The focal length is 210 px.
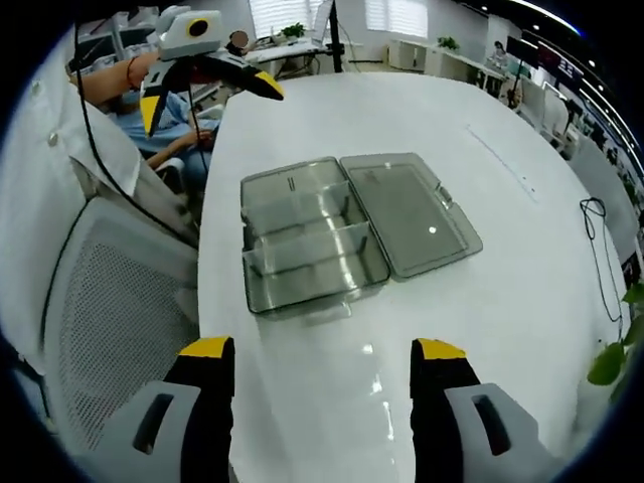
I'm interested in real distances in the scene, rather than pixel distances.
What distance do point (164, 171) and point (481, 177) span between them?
1.089 m

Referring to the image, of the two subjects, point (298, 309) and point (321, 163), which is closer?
point (298, 309)

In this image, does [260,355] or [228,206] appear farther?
[228,206]

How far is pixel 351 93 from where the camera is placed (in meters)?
0.471

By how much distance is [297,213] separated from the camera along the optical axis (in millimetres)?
235

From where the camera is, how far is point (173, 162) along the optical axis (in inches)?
27.11

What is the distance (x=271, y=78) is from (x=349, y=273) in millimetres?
241

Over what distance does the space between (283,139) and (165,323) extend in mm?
347

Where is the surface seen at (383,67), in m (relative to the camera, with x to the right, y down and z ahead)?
(1.127, -3.284, 2.765)

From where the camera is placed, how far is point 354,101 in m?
0.434

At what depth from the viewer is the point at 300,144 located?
0.337 meters

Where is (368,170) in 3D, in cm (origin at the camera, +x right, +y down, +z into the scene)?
(5.7, -9.4, 24.8)

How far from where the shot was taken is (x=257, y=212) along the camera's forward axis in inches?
8.21

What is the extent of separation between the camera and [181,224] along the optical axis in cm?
30.1

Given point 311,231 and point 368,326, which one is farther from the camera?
point 311,231

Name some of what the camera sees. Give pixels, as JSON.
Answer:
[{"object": "mesh chair", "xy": [112, 322]}]

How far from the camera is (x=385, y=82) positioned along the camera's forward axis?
53.5 centimetres

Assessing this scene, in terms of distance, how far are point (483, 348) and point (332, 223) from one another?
223 mm
